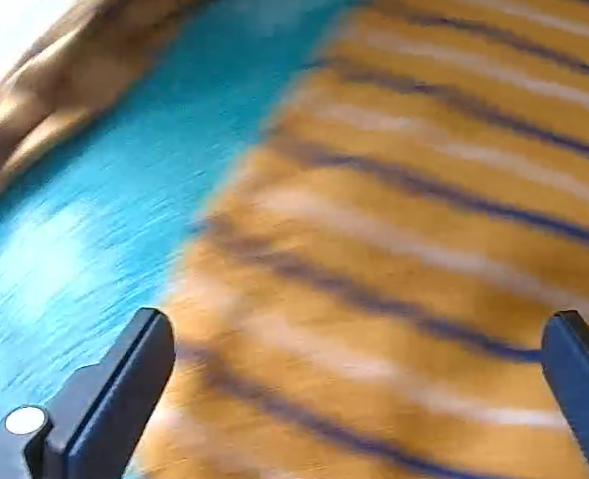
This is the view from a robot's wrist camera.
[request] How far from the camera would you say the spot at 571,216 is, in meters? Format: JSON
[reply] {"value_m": 0.148}
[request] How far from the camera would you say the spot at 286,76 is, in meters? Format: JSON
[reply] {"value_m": 0.214}
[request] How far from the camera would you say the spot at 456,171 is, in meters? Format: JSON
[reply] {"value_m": 0.168}
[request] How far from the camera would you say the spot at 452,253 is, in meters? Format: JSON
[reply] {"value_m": 0.155}
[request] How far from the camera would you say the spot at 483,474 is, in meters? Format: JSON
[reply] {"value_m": 0.124}
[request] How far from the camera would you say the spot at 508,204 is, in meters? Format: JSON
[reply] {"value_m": 0.157}
